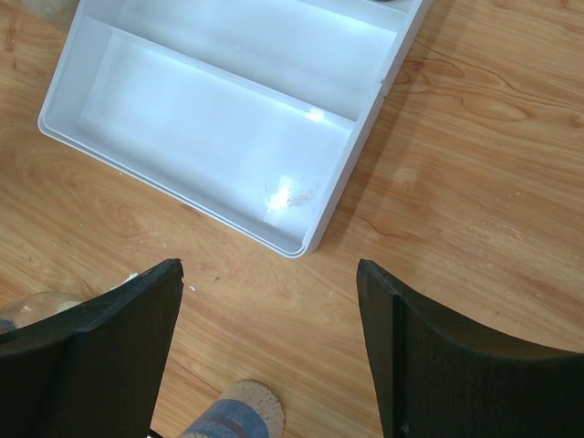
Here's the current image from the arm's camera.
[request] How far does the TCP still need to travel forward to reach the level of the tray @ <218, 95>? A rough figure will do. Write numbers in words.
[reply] Twenty-two centimetres
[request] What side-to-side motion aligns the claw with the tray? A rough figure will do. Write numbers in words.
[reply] Left: five centimetres
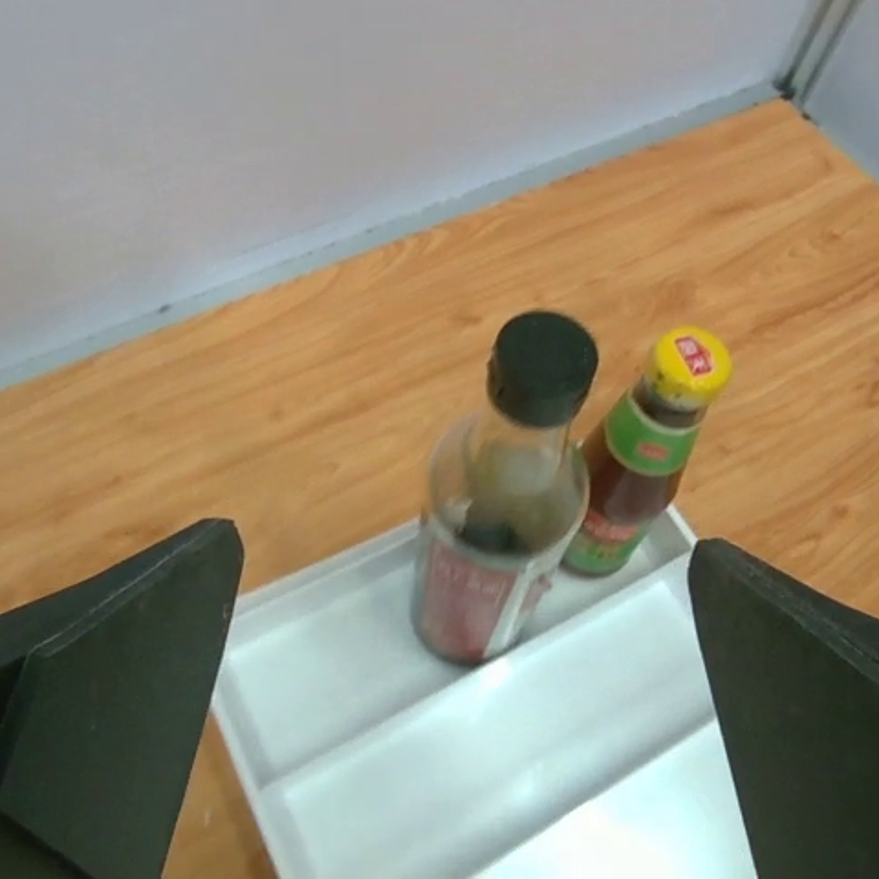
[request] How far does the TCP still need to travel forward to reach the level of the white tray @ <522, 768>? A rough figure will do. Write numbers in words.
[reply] Six centimetres
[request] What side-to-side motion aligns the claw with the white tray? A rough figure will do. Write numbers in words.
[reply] Right: three centimetres
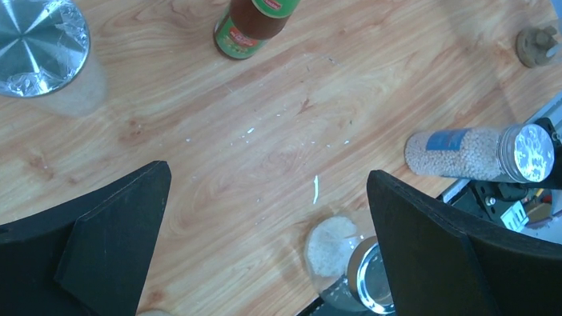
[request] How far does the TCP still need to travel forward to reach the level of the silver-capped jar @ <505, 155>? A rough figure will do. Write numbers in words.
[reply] Eleven centimetres
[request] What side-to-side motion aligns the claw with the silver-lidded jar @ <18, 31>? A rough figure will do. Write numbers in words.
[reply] Left: fourteen centimetres
